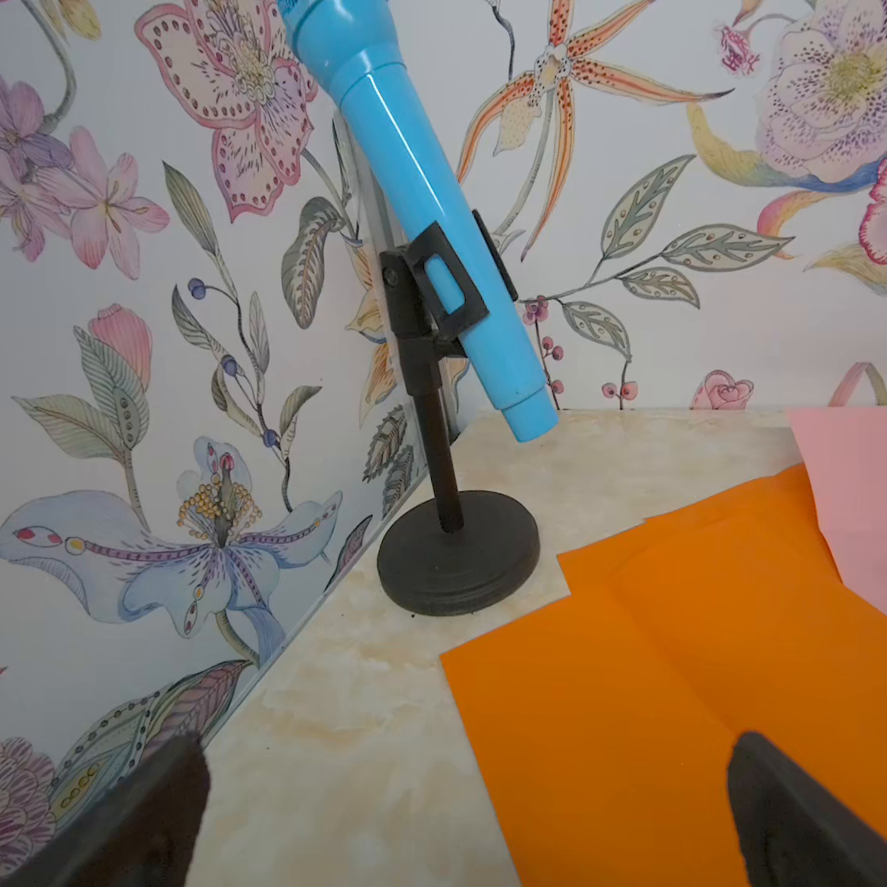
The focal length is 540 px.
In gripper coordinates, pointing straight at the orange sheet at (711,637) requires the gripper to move down.
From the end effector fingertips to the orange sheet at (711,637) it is 8 inches.
